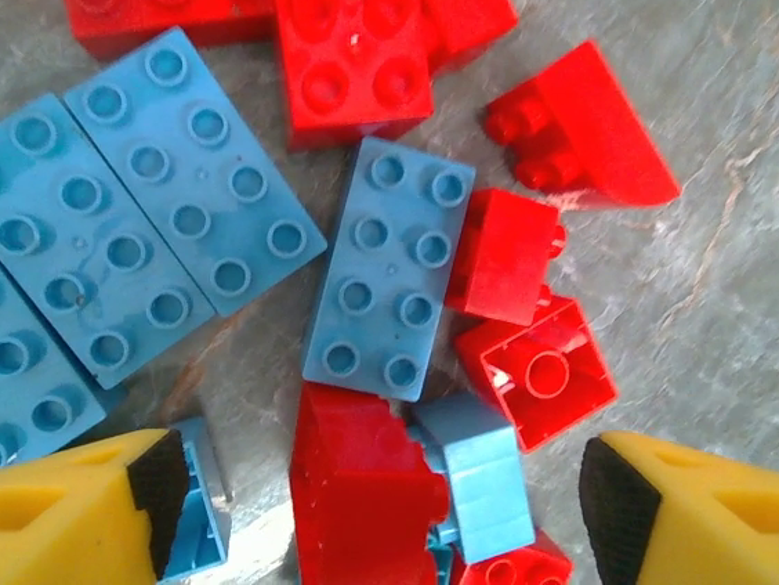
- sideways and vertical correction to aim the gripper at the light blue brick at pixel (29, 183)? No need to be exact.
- To face the light blue brick at pixel (29, 183) head-on, the hand should translate 8 cm to the left and 3 cm up.
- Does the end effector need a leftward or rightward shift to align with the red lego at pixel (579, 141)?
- The side of the gripper that the red lego at pixel (579, 141) is on is the right.
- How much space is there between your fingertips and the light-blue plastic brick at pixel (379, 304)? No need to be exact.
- The distance separating the light-blue plastic brick at pixel (379, 304) from the fingertips is 5 cm.
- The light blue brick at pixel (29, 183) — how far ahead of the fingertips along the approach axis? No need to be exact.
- The forward distance from the fingertips along the gripper's pointing direction to the light blue brick at pixel (29, 183) is 5 cm.
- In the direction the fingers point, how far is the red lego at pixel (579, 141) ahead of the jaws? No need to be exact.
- The axial distance from the jaws to the red lego at pixel (579, 141) is 7 cm.
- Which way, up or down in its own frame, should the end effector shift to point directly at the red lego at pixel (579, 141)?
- For pointing at the red lego at pixel (579, 141), the required vertical shift in the gripper's frame is up.
